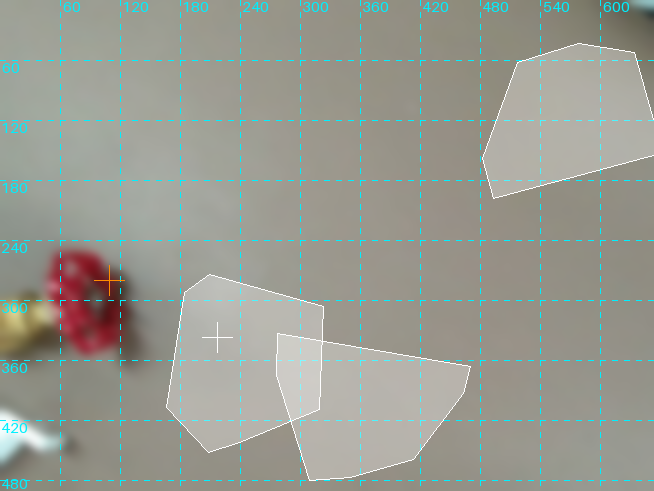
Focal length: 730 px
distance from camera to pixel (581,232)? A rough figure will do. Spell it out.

Fifteen inches

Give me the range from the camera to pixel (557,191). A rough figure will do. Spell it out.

Fifteen inches

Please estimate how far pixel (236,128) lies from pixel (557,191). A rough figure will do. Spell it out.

Seven inches

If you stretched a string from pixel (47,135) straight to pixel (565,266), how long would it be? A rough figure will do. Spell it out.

Eleven inches

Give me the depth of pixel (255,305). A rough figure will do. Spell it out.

Fifteen inches

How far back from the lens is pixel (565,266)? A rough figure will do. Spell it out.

Fourteen inches

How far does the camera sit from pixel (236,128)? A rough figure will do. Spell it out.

Fifteen inches

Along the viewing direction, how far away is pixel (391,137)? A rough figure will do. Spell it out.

Fifteen inches

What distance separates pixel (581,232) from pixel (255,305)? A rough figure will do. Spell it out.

Seven inches

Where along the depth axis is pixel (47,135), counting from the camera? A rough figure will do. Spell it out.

Fifteen inches

